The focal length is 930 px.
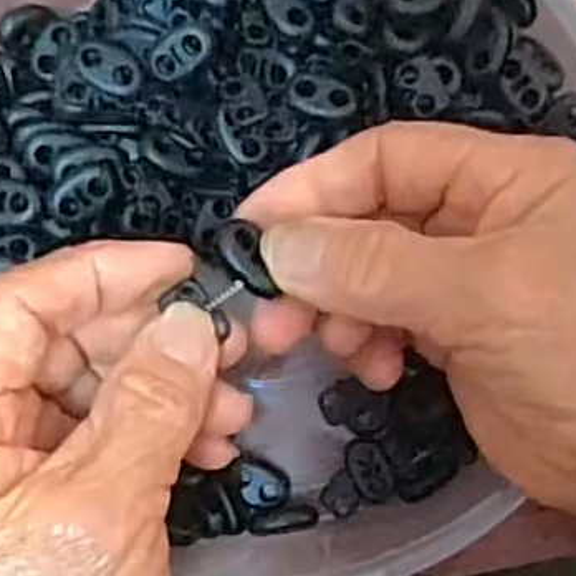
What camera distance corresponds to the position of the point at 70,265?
211 millimetres

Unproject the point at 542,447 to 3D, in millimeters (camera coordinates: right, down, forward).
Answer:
(58, 36, 206)

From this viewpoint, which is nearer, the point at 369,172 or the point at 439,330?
the point at 439,330

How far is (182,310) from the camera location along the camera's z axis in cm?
22.6

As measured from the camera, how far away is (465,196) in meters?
0.223

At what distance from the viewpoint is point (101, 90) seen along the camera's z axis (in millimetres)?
289

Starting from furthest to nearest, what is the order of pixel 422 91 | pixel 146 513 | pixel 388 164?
pixel 422 91
pixel 388 164
pixel 146 513

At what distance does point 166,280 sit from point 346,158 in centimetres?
5.4

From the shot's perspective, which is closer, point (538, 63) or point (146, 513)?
point (146, 513)

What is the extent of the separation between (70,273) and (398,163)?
8.2 cm

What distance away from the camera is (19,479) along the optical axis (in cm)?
19.5

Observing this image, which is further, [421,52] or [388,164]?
[421,52]

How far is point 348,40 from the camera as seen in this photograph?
0.279 m

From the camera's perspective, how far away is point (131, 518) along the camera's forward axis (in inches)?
7.61

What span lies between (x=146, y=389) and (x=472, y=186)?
89 millimetres

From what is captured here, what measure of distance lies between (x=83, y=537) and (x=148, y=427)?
0.027 metres

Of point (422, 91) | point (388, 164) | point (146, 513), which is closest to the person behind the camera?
point (146, 513)

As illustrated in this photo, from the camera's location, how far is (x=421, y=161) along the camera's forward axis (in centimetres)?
22.7

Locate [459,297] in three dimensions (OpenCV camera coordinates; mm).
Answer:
(38, 2, 203)

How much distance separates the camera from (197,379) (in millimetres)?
219

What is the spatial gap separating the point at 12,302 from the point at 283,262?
0.206 feet

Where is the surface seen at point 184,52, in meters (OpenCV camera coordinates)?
(-0.030, -0.069, 0.287)

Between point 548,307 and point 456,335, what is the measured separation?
21 millimetres
